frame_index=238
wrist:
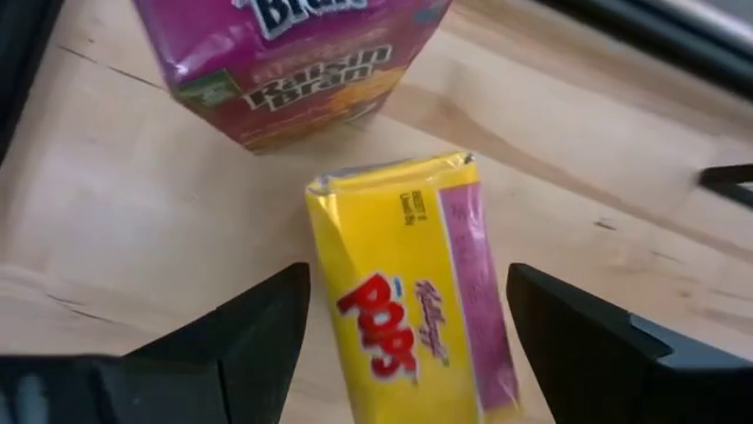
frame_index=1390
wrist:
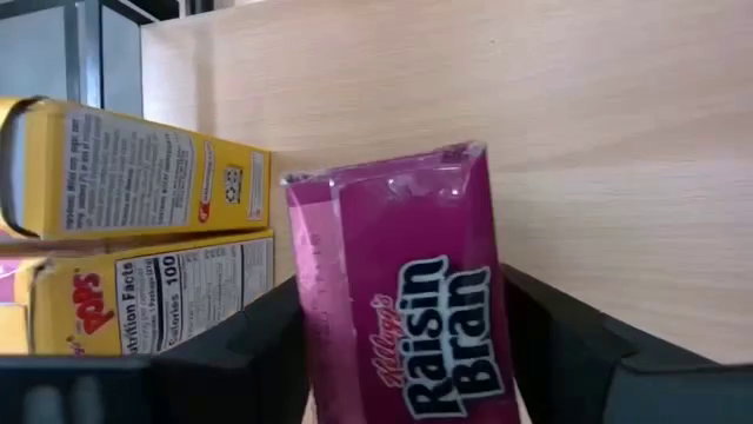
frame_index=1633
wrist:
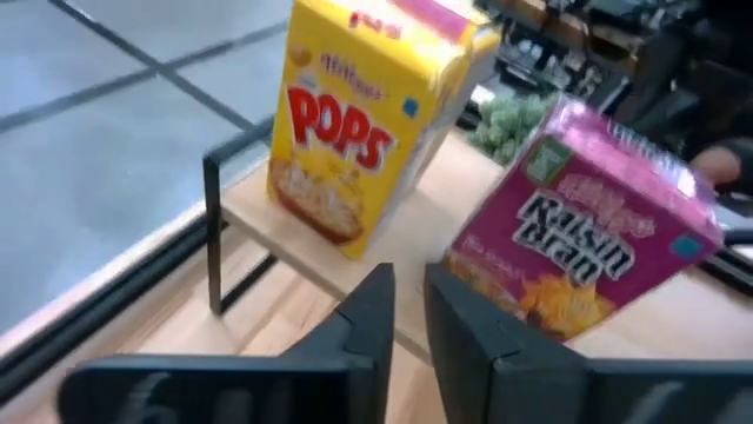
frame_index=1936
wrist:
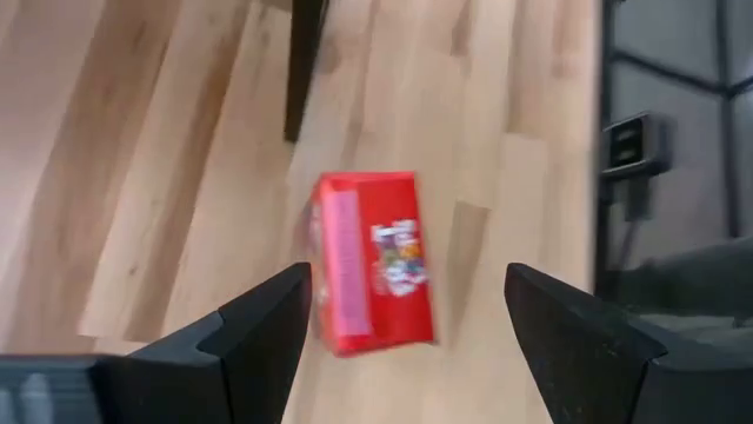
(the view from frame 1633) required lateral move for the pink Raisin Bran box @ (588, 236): right
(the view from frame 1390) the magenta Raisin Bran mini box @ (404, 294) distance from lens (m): 0.070
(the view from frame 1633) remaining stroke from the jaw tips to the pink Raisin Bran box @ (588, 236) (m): 0.044
